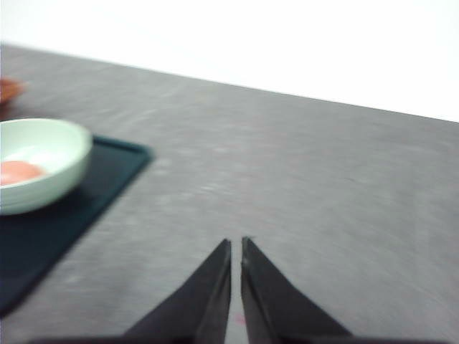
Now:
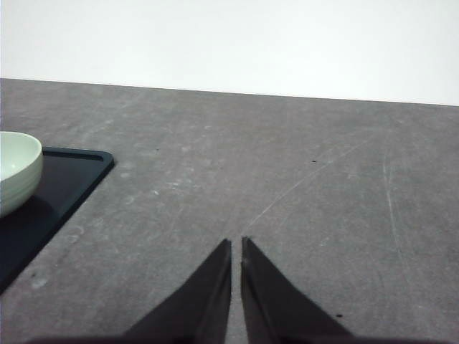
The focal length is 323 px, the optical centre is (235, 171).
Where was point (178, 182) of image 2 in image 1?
[211, 186]
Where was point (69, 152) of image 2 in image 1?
[110, 141]
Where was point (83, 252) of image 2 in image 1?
[115, 250]
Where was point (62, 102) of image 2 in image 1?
[106, 84]
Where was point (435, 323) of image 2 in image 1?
out of view
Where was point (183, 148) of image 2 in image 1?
[219, 149]
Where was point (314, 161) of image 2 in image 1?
[347, 178]
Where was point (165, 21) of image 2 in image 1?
[214, 12]
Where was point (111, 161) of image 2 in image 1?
[147, 156]
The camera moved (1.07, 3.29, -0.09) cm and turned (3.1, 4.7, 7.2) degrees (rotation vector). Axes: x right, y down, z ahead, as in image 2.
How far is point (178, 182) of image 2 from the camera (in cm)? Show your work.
Match in image 1: (211, 186)
Lens distortion: small
With the camera's turn undone = (211, 186) rotated by (-3.1, -4.7, -7.2) degrees = (187, 208)
Shift in y = 208 - 182 = 26 px
Pixels from centre = 208 - 171 = 37 px
Depth = (focal length * move down - pixels from centre * move ahead) / shift = (323 * 3.29 - 37 * (-0.09)) / 26 = (1062.67 - (-3.33)) / 26 = 1066 / 26 = 41.0 cm
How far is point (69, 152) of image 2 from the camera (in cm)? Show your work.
Match in image 1: (110, 141)
Lens distortion: small
With the camera's turn undone = (110, 141) rotated by (-3.1, -4.7, -7.2) degrees = (77, 176)
Shift in y = 176 - 152 = 24 px
Pixels from centre = 176 - 171 = 5 px
Depth = (focal length * move down - pixels from centre * move ahead) / shift = (323 * 3.29 - 5 * (-0.09)) / 24 = (1062.67 - (-0.45)) / 24 = 1063.12 / 24 = 44.3 cm
